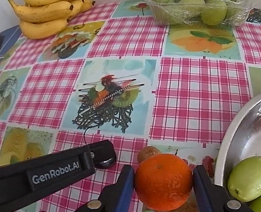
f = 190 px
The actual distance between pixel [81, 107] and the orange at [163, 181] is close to 174 mm.
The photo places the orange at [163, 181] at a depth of 105 mm.
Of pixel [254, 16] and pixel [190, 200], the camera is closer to pixel [190, 200].
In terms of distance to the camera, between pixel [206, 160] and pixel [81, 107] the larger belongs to pixel [81, 107].
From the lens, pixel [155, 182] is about 106 mm away.
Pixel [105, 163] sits 181 mm from the camera.
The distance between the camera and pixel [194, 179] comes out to 106 mm.
